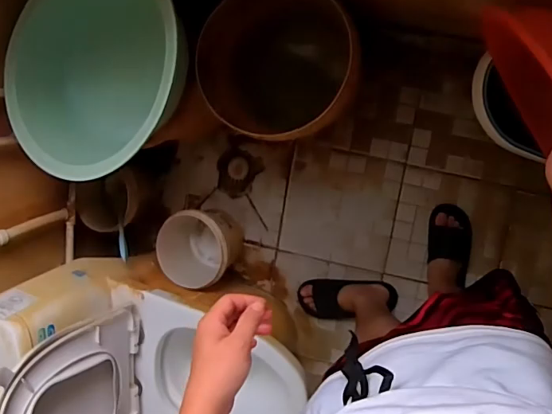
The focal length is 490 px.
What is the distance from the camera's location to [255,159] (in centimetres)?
135.9

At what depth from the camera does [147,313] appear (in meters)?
1.08

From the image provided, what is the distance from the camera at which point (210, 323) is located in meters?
0.49

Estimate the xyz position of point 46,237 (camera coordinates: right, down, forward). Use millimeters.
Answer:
(-616, 69, 1202)

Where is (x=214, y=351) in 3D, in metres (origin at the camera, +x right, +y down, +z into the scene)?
(-0.063, 0.138, 0.462)

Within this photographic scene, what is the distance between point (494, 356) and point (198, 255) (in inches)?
41.89

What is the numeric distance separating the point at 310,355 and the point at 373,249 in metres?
0.37

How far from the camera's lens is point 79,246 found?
1314 mm

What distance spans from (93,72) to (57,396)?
1.998 ft

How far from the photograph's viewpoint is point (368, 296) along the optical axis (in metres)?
1.19

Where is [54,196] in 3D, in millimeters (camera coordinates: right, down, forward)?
(-564, -34, 1147)

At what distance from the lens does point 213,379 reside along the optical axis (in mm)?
451

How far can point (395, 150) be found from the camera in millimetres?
1215

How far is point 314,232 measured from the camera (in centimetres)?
131.8

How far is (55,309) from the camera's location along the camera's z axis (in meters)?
0.93
